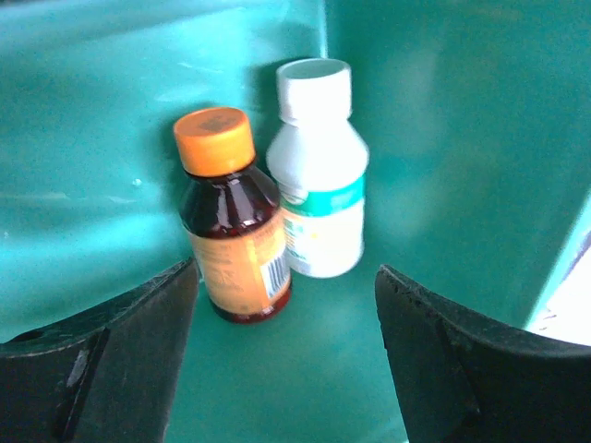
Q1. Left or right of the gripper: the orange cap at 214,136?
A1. left

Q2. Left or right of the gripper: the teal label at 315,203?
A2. right

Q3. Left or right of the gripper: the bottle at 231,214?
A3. left

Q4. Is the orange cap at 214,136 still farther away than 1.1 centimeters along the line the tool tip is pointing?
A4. yep

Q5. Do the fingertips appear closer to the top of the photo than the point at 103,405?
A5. yep

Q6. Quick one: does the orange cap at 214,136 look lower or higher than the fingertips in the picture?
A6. higher

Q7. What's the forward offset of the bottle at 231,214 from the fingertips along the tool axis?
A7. 1.1 centimeters

